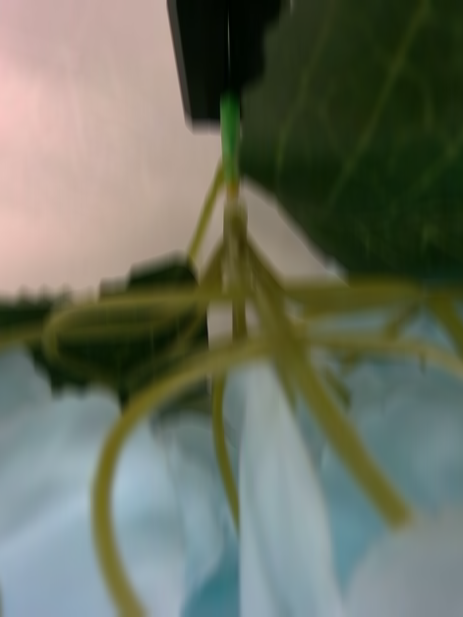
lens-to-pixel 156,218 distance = 11.2 cm.
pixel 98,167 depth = 11.7 cm.
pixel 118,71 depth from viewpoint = 12.5 cm.
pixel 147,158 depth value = 11.7 cm.
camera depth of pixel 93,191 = 11.5 cm.
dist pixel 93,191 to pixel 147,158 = 1.9 cm.
